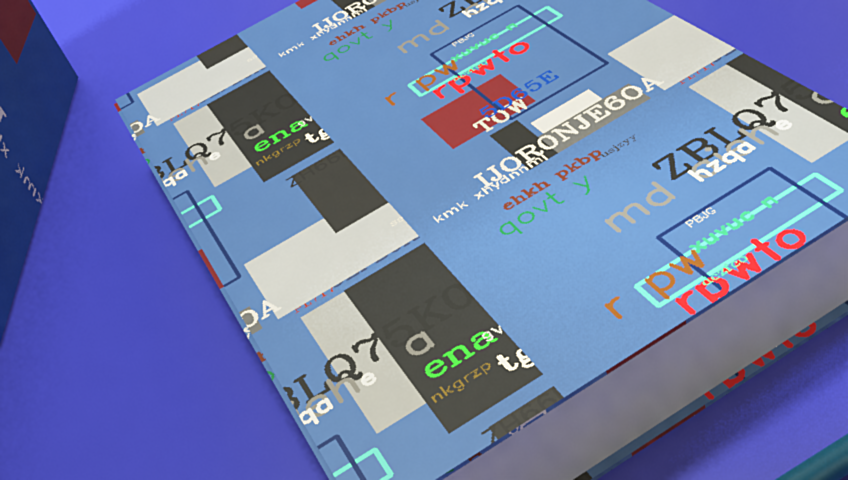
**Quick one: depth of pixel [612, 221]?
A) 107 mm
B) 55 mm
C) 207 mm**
C

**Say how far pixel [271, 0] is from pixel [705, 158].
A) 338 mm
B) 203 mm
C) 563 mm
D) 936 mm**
B

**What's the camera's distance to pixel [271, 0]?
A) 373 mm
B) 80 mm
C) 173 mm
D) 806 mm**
A

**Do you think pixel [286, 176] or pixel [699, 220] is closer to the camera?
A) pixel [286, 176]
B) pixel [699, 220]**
B

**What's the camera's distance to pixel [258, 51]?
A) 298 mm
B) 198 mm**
A

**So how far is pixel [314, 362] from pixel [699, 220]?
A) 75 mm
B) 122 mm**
A

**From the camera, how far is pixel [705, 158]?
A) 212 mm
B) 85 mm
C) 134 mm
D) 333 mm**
A

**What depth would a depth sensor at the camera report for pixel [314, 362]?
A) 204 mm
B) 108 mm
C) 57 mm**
A

